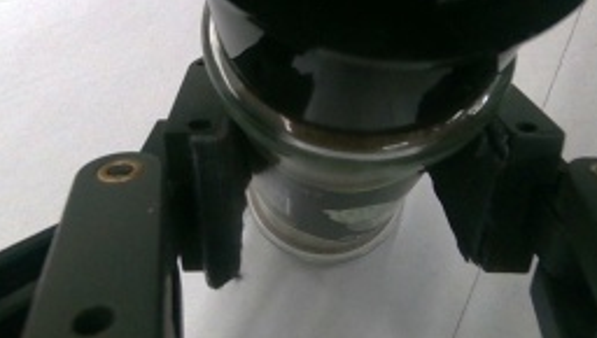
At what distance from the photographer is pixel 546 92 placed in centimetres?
15.1

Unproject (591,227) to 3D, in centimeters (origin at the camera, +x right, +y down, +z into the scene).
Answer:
(2.8, 0.6, 4.9)

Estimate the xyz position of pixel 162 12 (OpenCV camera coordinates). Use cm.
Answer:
(-4.4, -5.0, 16.1)

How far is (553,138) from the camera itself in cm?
6.1

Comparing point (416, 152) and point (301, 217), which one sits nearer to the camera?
point (416, 152)

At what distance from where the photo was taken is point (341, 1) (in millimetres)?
36

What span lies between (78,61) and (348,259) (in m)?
0.10

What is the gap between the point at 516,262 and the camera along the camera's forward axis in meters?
0.07

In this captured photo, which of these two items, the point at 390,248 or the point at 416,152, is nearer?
the point at 416,152

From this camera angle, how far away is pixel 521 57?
0.15 metres

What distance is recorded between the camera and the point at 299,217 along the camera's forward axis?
3.55 inches

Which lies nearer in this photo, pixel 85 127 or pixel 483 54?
pixel 483 54

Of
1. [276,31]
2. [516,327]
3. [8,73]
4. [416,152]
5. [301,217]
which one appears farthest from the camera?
[8,73]

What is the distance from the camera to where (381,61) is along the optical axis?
0.117 feet

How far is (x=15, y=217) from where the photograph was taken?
0.14 meters

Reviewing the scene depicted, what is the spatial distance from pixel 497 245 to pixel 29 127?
13.3 cm

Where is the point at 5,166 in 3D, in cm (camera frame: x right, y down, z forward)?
(-8.2, -0.1, 14.3)

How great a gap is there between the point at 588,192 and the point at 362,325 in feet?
0.28

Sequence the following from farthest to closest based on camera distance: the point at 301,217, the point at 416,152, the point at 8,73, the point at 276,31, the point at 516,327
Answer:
the point at 8,73, the point at 516,327, the point at 301,217, the point at 416,152, the point at 276,31

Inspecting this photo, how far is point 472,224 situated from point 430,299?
66 millimetres

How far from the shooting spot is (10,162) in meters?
0.14

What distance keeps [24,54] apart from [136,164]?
12.4cm
